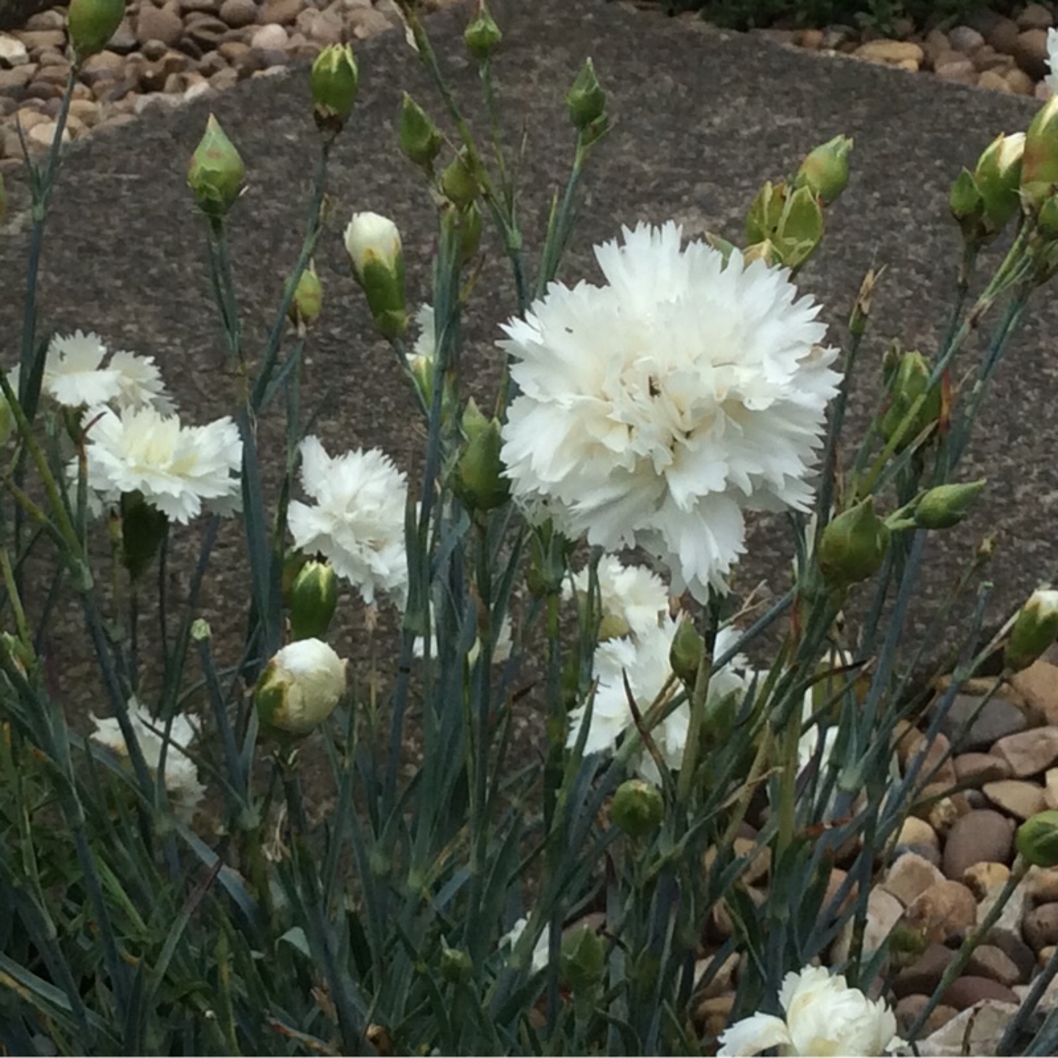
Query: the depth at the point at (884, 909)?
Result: 552 mm
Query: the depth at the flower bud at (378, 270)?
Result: 389 mm
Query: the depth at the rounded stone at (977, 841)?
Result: 585 mm
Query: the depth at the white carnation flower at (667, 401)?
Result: 324 mm
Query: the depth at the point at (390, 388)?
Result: 741 mm
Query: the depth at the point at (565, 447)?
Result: 329 mm
